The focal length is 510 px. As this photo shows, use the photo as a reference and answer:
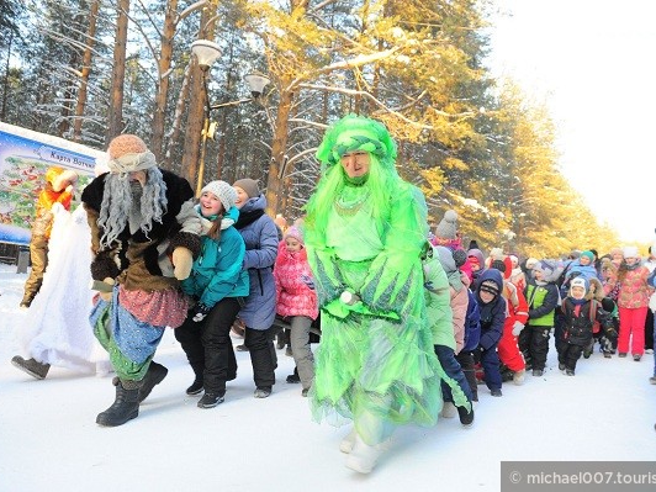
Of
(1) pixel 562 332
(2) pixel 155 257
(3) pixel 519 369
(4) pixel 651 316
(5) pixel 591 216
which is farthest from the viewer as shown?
(5) pixel 591 216

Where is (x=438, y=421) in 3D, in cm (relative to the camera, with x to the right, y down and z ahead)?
(78, 123, 355)

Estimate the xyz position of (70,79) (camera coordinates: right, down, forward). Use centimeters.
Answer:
(-890, -576, 1764)

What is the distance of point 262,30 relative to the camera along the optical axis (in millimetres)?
10103

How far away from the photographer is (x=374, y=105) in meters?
13.5

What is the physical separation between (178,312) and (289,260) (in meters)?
1.51

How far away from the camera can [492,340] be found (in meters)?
4.63

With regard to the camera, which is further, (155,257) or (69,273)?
(69,273)

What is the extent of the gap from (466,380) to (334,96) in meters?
20.5

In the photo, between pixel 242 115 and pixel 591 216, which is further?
pixel 591 216

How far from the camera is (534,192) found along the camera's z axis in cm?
2592

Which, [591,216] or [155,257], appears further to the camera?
[591,216]

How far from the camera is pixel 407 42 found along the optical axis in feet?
34.3

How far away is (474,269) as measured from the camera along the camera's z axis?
5.53 metres

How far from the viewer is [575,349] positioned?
603cm

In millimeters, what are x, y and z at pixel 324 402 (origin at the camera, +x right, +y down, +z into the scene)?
(-17, 869, 2811)

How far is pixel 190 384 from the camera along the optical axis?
4.32m

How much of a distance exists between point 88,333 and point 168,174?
204 cm

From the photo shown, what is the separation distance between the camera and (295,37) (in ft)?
32.1

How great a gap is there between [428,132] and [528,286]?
7.57 meters

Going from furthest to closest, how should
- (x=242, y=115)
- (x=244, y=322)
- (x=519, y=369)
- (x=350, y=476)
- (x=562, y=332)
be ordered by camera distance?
(x=242, y=115) → (x=562, y=332) → (x=519, y=369) → (x=244, y=322) → (x=350, y=476)

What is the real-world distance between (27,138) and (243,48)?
48.5 ft

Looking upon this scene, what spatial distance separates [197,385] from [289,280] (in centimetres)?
116
